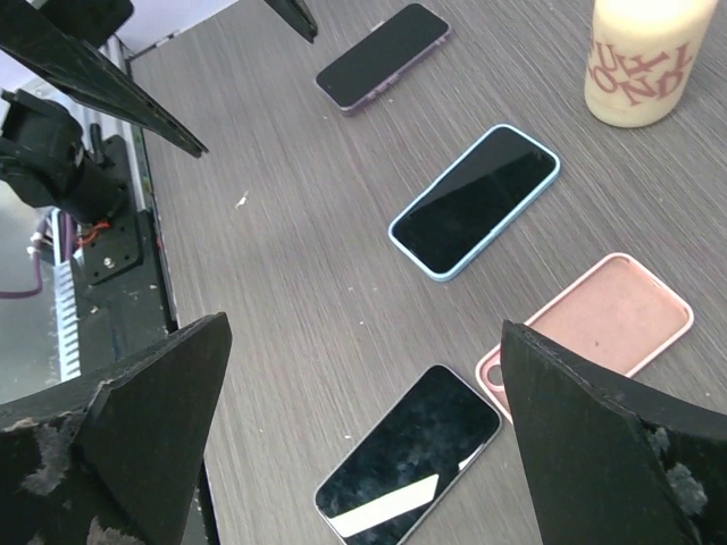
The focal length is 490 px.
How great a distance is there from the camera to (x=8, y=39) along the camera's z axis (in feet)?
0.65

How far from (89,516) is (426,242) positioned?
0.37m

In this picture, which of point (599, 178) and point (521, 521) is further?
point (599, 178)

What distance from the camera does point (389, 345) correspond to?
412 millimetres

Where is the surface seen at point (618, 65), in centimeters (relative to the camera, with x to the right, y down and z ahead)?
(19.2, -15.6, 36.3)

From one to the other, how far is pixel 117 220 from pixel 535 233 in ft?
1.47

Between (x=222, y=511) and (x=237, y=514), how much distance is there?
1.5cm

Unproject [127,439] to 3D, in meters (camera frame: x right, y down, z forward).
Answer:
(-0.043, 0.031, 0.090)

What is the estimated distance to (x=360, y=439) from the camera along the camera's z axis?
15.37 inches

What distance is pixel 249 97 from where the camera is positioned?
0.58 m

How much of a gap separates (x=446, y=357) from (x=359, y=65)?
0.33 m

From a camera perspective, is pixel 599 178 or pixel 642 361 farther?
pixel 599 178

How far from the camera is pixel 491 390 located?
37.1 cm

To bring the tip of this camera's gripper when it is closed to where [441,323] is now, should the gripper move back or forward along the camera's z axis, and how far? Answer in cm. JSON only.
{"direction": "forward", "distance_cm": 25.6}

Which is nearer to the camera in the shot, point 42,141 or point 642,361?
point 642,361

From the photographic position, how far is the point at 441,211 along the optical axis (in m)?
0.43

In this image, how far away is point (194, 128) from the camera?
23.26 inches

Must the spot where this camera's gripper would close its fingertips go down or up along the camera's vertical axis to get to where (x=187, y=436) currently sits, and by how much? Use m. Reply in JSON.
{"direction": "down", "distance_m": 0.022}

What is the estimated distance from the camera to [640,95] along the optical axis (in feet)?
1.24

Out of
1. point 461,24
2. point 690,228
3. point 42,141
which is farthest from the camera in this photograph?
point 461,24

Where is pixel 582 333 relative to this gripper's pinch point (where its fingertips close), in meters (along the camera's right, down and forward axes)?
(0.165, 0.028, 0.215)

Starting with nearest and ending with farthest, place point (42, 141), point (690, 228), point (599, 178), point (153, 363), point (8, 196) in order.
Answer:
point (153, 363) < point (690, 228) < point (599, 178) < point (42, 141) < point (8, 196)

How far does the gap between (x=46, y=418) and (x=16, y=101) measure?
1.638 ft

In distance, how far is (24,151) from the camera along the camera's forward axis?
0.45 m

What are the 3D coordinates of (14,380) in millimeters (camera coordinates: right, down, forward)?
(-371, 115, 524)

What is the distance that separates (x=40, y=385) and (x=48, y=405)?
524 millimetres

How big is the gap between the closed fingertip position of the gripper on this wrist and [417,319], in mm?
269
